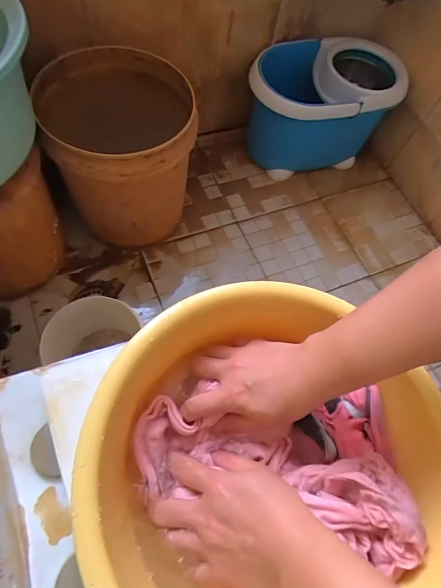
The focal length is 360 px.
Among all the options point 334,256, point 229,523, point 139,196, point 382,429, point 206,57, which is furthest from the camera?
point 334,256

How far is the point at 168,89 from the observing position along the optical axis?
0.84 m

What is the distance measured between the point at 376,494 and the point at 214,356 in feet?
0.65

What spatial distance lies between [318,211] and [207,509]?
1.00m

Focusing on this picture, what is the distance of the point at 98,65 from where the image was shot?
0.80 m

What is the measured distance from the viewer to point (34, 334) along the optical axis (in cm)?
90.1

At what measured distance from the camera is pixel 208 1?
828 millimetres

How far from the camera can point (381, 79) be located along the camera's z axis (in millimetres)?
1022

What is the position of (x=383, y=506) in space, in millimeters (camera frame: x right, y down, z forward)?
(145, 189, 324)

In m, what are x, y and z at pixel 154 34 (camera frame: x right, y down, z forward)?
(-0.156, -0.614, 0.860)

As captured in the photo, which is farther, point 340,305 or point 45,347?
point 45,347

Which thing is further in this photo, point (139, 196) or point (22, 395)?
point (139, 196)

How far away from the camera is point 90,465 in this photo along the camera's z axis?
0.29 meters

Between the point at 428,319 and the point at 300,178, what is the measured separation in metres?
1.01

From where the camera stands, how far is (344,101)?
0.95 meters

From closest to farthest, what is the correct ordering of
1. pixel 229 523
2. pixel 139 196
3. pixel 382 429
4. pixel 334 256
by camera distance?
pixel 229 523
pixel 382 429
pixel 139 196
pixel 334 256

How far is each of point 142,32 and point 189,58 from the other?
0.14m

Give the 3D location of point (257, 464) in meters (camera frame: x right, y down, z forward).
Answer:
(0.036, 0.165, 0.353)

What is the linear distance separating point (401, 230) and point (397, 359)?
104.1 cm

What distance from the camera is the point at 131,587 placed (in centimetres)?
27.6

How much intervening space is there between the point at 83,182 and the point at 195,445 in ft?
1.92

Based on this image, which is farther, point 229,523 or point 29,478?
point 29,478

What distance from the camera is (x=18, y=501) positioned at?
0.42 metres
